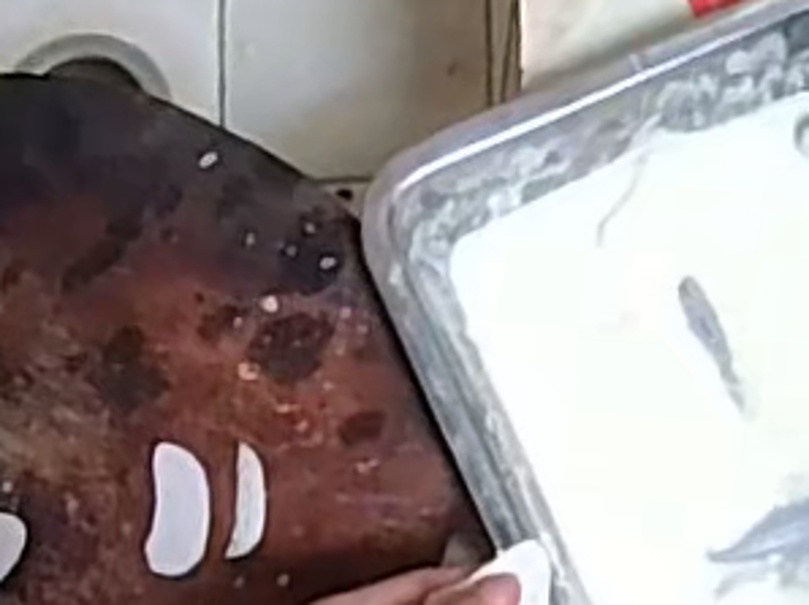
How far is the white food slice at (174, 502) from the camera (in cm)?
57.1
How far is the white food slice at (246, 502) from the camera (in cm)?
57.1
